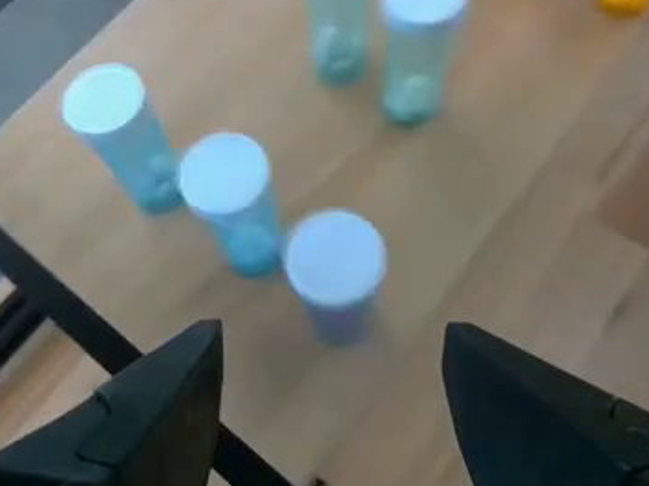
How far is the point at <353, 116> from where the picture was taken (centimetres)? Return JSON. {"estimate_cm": 24.3}
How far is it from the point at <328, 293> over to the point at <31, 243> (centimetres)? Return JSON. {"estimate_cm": 14.0}
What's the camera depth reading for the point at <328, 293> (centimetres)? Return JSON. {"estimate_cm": 15.7}
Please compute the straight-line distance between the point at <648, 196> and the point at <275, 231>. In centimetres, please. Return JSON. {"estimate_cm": 28.5}
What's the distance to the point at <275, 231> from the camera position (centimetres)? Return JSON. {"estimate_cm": 19.9}
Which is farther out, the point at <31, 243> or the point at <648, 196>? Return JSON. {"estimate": "point at <648, 196>"}
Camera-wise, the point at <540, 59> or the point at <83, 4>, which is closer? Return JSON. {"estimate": "point at <540, 59>"}
